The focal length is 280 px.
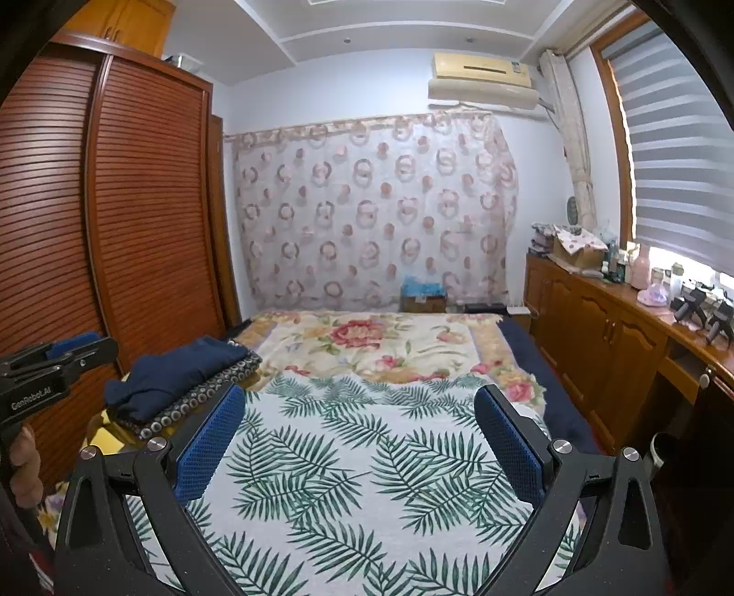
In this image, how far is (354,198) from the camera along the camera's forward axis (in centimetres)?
200.3

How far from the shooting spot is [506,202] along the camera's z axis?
1817 millimetres

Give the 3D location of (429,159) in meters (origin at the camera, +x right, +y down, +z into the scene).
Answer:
(0.519, -1.052, 1.828)

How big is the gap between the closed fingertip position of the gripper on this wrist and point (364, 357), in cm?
102.6

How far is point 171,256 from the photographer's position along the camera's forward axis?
3.307 ft

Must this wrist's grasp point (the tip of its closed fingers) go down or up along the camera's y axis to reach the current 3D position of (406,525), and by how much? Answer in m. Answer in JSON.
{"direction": "down", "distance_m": 0.213}

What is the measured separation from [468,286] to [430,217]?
59.9 centimetres

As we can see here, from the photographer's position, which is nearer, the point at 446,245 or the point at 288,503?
the point at 288,503

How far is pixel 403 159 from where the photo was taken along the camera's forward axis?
1.859 m

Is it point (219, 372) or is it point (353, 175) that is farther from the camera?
point (353, 175)

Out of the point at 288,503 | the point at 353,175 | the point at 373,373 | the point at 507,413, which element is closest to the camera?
the point at 507,413

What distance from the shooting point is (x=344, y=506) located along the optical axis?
27.3 cm

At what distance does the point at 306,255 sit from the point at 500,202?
1.547m

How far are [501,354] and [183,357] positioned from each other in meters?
1.104

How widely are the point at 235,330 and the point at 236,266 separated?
1076mm

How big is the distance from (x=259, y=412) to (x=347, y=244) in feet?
5.886

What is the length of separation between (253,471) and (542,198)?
7.841 ft

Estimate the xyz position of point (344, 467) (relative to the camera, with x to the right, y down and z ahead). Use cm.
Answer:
(-1.8, 21.7, 33.0)

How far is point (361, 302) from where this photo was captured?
2.234m

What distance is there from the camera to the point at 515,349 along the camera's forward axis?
107.9cm

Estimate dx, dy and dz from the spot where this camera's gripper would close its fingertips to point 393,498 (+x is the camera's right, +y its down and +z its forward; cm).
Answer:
(4.2, 20.0, 15.4)

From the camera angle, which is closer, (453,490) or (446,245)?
(453,490)

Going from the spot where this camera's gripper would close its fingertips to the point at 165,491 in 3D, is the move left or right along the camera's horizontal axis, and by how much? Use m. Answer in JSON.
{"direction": "left", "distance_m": 0.046}

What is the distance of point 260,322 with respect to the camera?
1.433 meters

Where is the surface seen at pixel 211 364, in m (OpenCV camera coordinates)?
(-0.255, 0.106, 0.439)

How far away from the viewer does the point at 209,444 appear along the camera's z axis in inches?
2.86

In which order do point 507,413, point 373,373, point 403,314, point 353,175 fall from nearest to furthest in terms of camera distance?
1. point 507,413
2. point 373,373
3. point 403,314
4. point 353,175
